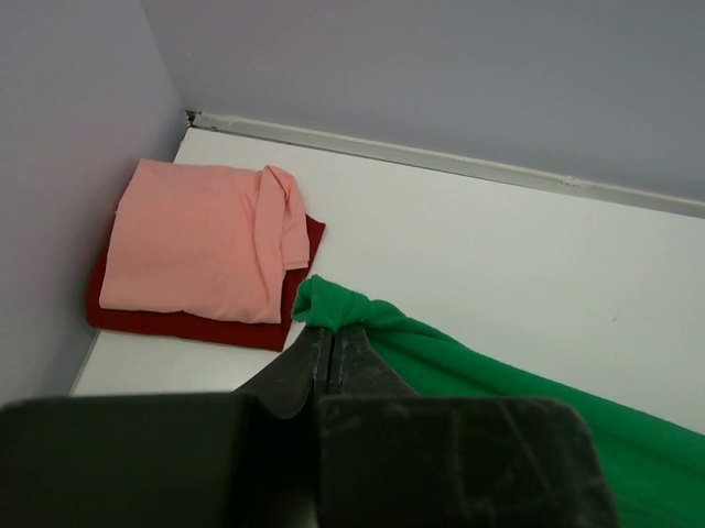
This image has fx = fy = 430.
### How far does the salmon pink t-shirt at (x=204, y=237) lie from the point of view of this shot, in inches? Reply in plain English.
The salmon pink t-shirt at (x=204, y=237) sits 20.6 inches from the camera.

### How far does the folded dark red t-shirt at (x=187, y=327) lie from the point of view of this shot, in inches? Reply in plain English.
The folded dark red t-shirt at (x=187, y=327) sits 19.8 inches from the camera.

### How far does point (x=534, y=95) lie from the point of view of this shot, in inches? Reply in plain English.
Point (x=534, y=95) sits 21.7 inches from the camera.

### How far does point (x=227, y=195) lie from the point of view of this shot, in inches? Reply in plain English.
Point (x=227, y=195) sits 21.7 inches from the camera.

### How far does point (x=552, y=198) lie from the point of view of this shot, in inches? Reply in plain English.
Point (x=552, y=198) sits 25.4 inches from the camera.

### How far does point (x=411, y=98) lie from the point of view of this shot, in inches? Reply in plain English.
Point (x=411, y=98) sits 23.3 inches from the camera.

